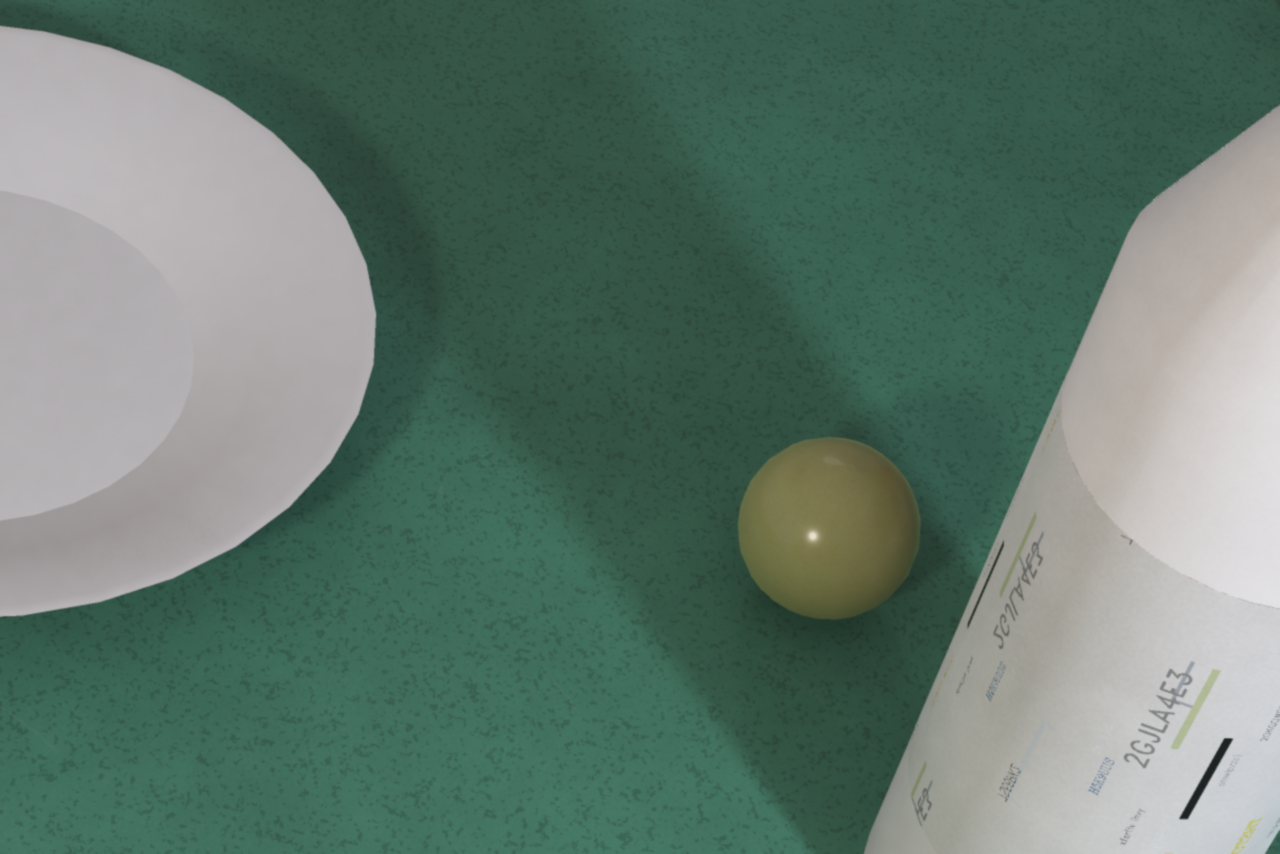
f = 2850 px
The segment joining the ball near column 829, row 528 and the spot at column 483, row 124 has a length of 18.7 cm.
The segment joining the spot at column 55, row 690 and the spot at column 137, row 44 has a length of 22.0 cm.
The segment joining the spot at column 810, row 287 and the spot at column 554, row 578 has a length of 13.0 cm.
